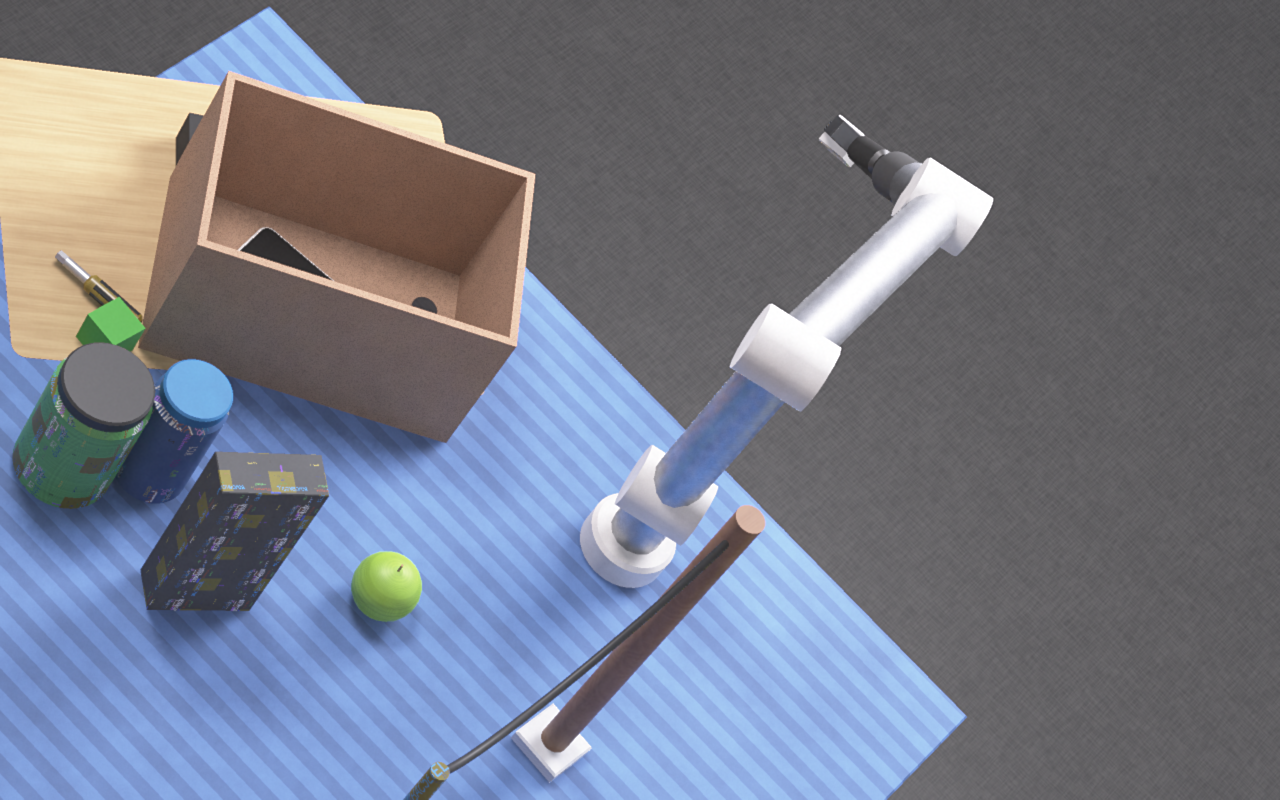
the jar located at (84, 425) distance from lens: 2.90 metres
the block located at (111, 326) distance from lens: 3.07 metres
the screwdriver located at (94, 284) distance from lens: 3.11 metres
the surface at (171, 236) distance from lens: 3.13 metres
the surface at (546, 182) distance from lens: 4.50 metres
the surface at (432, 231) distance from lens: 3.26 metres
